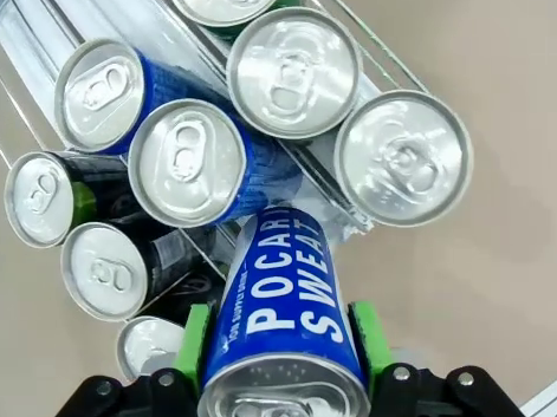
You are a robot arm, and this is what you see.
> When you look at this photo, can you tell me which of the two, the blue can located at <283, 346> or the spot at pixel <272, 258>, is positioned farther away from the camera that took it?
It would be the spot at pixel <272, 258>.
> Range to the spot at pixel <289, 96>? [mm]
158 millimetres.
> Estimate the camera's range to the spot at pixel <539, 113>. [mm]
Looks like 268 millimetres.
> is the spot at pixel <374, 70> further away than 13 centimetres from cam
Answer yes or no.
Yes.
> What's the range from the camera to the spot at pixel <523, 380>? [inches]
11.6 inches from the camera.
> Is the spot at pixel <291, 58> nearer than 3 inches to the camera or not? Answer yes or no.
No.
